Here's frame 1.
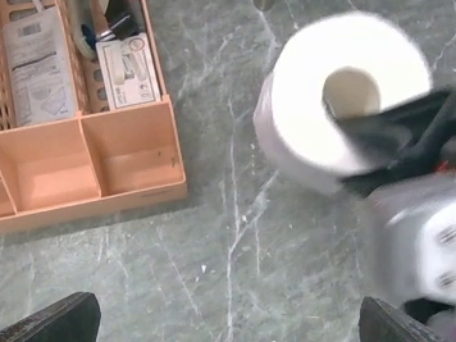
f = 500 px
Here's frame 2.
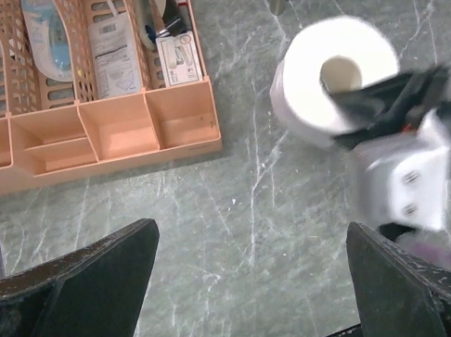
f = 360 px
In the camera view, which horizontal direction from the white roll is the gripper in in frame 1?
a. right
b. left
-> b. left
